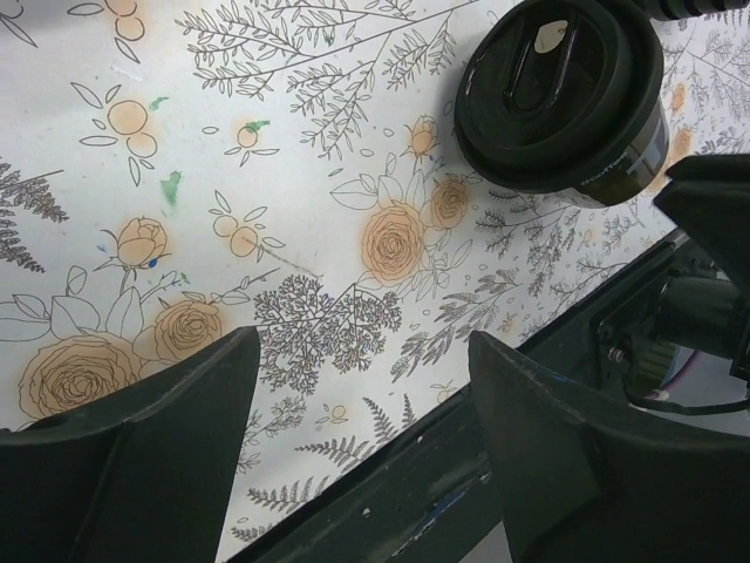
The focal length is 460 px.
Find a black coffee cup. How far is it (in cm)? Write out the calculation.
Location: (560, 116)
Edge pixels: (456, 103), (659, 103)
Span in the image = 659 − 456 = 203 px
Actual span ≈ 8.5 cm
Depth = focal length × actual span / span in the image = 460 × 8.5 / 203 = 19.3 cm
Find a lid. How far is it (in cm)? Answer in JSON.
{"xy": [551, 73], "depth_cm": 20.1}
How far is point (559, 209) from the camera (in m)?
0.304
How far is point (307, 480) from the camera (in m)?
0.236
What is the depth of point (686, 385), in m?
0.475
